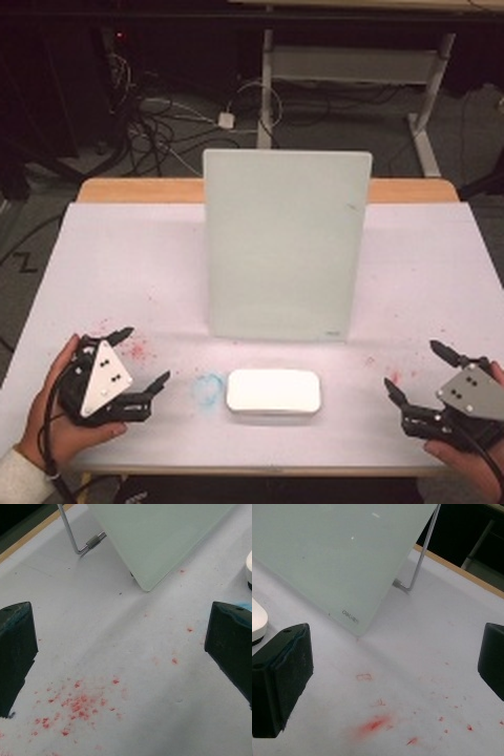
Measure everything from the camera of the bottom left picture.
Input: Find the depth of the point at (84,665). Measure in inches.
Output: Around 7.5 in.
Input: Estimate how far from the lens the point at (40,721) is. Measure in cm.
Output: Around 17.0 cm.
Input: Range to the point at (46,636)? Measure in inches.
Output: Around 9.0 in.
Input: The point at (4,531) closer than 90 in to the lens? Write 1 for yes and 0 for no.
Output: 1
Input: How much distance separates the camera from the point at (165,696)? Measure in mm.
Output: Around 154 mm.
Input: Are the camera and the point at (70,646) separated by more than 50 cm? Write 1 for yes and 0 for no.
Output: 0
